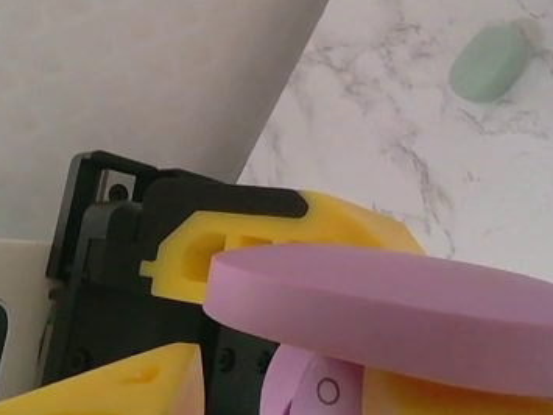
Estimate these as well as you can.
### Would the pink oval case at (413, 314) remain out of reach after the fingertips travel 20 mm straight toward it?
Yes.

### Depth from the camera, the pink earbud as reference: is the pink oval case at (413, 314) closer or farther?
Closer.

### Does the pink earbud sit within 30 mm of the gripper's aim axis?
Yes.

